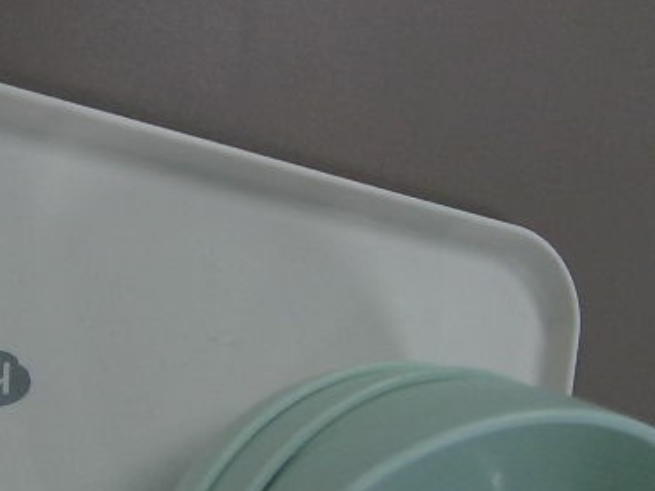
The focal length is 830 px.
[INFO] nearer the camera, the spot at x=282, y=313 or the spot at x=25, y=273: The spot at x=25, y=273.
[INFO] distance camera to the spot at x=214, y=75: 26.3 centimeters.
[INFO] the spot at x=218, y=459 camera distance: 23.5 centimeters.
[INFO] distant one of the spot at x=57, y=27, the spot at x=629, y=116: The spot at x=629, y=116.
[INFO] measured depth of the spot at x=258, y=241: 26.7 centimeters.
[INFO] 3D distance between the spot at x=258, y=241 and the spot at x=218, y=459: 7.1 centimeters.
